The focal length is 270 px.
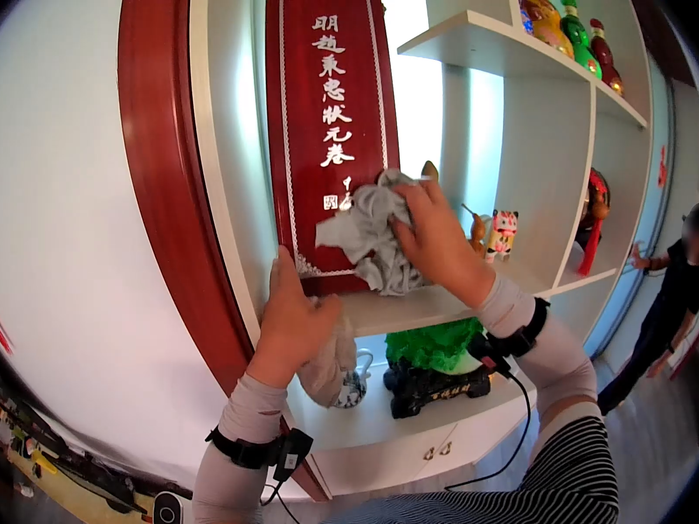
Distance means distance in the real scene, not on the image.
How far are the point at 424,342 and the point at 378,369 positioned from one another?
24.4 cm

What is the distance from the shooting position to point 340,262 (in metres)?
0.363

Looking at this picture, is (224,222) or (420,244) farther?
(420,244)

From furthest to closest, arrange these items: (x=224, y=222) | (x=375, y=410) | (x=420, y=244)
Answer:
(x=375, y=410)
(x=420, y=244)
(x=224, y=222)

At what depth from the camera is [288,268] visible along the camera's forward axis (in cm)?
31.6

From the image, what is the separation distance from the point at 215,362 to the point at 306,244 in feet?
0.660

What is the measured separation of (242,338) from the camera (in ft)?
0.946

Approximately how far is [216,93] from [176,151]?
0.194 m

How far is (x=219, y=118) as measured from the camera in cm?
29.6

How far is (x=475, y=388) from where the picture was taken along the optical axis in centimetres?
60.7

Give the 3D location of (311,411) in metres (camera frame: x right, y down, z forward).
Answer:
(-0.091, 0.370, 0.586)

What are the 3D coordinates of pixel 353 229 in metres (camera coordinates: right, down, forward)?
(0.005, -0.041, 0.342)

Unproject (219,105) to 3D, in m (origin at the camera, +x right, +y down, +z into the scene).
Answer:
(-0.175, -0.217, 0.293)

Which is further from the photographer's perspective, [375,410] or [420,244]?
[375,410]

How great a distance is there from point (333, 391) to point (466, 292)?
0.205 m

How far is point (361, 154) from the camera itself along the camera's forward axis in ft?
1.075

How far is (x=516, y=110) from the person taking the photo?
389mm

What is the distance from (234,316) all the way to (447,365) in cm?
44.4

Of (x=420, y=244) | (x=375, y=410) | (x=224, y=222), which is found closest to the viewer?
(x=224, y=222)

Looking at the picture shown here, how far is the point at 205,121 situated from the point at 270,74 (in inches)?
6.59

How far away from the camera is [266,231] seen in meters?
0.382

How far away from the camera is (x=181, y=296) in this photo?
0.243 meters
